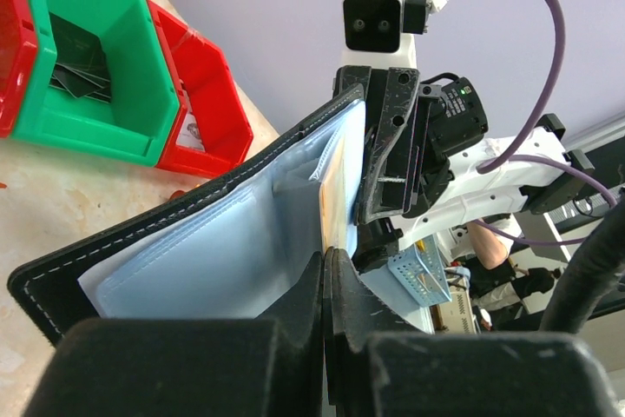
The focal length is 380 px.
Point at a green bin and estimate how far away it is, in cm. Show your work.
Location: (118, 129)
Edge pixels: (34, 69), (172, 86)
Size in pixels = √((172 − 34)² + (86 − 69)²) = 139 px
Real size ≈ 11.8 cm
Depth = focal length × real size ÷ size in pixels = 380 × 11.8 ÷ 139 = 32.3 cm
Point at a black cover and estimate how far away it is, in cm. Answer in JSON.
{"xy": [44, 287], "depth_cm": 8.9}
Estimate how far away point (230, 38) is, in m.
0.693
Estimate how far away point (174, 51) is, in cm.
45.6
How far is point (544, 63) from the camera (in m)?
0.708
